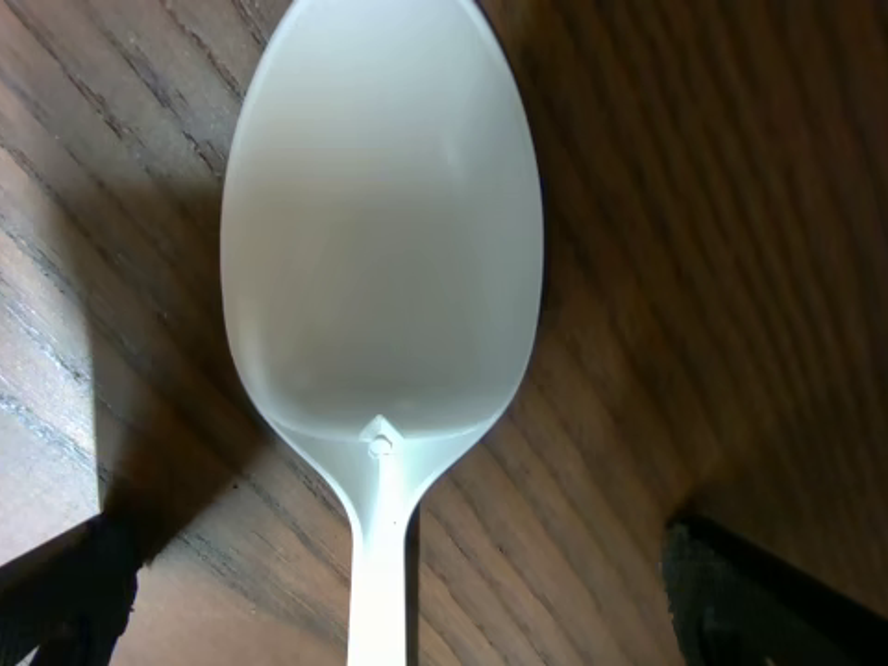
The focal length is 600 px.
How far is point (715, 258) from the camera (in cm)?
7.4
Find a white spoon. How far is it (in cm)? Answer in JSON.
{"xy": [382, 230], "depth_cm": 7.2}
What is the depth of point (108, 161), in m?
0.068
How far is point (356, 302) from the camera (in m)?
0.076
